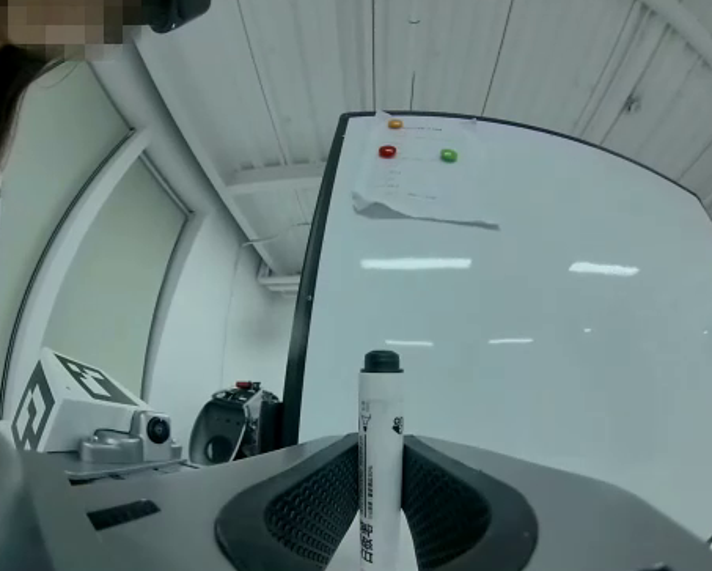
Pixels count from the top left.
pixel of the paper sheet = (418, 195)
green magnet (x, y) = (445, 156)
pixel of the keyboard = keyboard not found
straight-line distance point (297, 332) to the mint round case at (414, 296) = no mint round case in view
estimated depth of the red magnet at (389, 153) = 35.6cm
